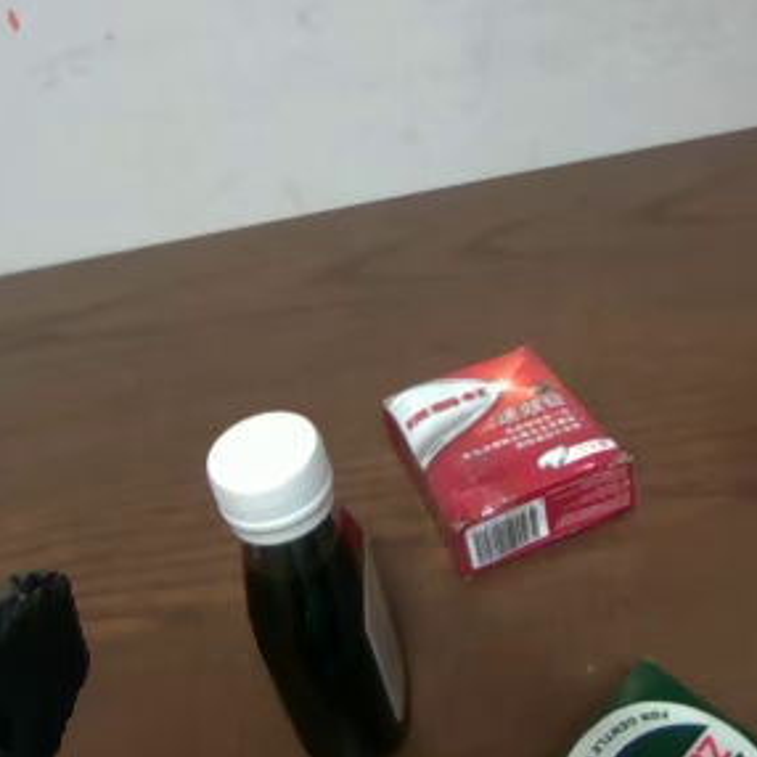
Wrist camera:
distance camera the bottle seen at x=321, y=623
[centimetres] 23.1 centimetres
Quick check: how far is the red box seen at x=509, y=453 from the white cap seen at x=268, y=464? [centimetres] 12.0 centimetres
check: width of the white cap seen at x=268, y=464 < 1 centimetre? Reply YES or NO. NO
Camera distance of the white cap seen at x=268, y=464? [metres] 0.220 metres
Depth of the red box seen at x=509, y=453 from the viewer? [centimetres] 31.9 centimetres
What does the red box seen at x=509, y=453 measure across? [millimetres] 68 millimetres
